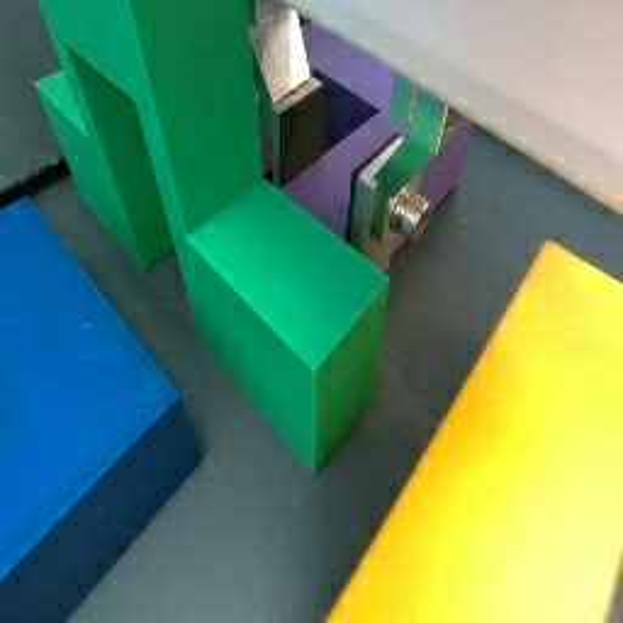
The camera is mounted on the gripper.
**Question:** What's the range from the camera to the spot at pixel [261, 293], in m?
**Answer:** 0.098 meters

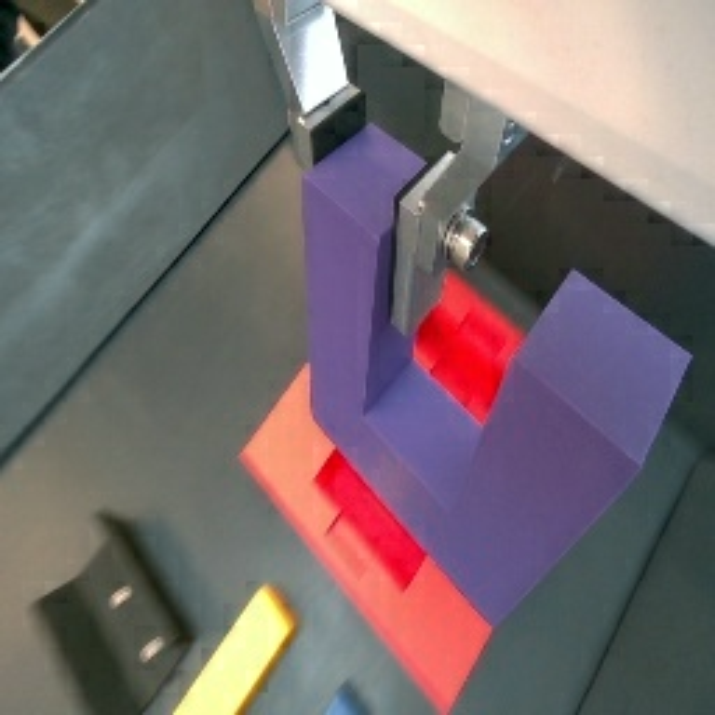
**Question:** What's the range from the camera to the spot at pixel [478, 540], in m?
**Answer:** 0.143 meters

